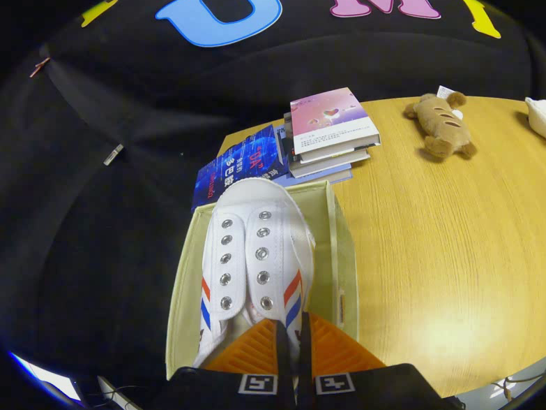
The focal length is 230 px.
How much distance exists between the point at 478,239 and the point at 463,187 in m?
0.123

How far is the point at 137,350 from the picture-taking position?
0.583 metres

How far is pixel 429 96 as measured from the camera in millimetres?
454

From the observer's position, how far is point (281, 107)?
0.698 meters

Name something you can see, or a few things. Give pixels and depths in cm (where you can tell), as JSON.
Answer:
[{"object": "wooden worktop", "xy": [471, 241], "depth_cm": 26.5}, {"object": "brown plush toy", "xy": [442, 123], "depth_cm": 34.9}, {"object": "blue book", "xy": [241, 164], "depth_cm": 52.6}, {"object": "open storage box", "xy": [342, 269]}, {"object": "white canvas shoe", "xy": [255, 255], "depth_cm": 14.6}]

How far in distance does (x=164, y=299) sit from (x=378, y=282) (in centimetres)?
85.5

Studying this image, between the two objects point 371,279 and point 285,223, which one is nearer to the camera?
point 285,223

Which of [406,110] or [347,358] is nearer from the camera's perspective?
[347,358]

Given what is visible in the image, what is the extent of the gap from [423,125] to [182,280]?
56.7 centimetres

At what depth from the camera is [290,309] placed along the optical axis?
12.4 centimetres

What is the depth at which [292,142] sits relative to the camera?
1.597 ft

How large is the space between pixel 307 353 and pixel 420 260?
302 millimetres

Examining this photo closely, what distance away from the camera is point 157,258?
0.844m

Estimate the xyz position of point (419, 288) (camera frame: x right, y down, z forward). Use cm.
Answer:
(22.0, 14.2, 27.3)

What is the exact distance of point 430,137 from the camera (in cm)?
35.9

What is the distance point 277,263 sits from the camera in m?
0.140

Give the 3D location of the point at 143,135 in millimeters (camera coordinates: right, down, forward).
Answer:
(-524, -329, 780)

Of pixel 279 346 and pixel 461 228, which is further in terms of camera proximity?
pixel 461 228
